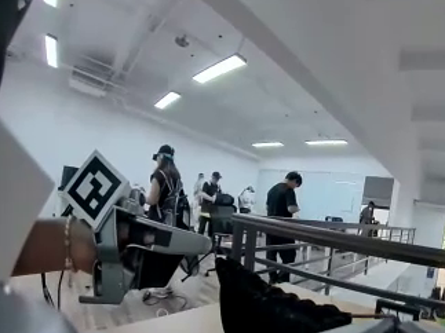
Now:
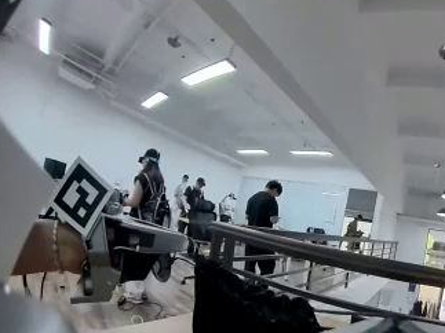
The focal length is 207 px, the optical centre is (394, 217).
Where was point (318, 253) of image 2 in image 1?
[339, 240]
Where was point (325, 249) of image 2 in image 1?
[345, 236]
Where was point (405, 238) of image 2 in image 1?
[423, 225]
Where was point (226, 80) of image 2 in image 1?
[238, 75]
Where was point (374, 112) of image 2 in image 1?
[387, 97]
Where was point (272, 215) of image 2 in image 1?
[289, 205]
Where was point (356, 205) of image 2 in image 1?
[372, 193]
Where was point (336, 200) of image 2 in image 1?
[353, 188]
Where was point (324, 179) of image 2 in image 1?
[340, 168]
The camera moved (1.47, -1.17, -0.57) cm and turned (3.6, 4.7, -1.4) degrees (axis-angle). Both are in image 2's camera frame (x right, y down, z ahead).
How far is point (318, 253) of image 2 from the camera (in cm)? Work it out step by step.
Match in image 1: (339, 240)
Lens distortion: small
With the camera's turn undone = (339, 240) rotated by (-3.6, -4.7, 1.4) degrees = (319, 252)
Shift in x = 319 - 318 = 1 px, too small to triangulate
Depth by eye ≈ 91.1 cm
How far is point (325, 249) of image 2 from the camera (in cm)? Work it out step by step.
Match in image 1: (345, 236)
Lens distortion: small
With the camera's turn undone = (345, 236) rotated by (-3.6, -4.7, 1.4) degrees = (326, 248)
Shift in x = 326 - 325 = 1 px, too small to triangulate
Depth by eye ≈ 92.1 cm
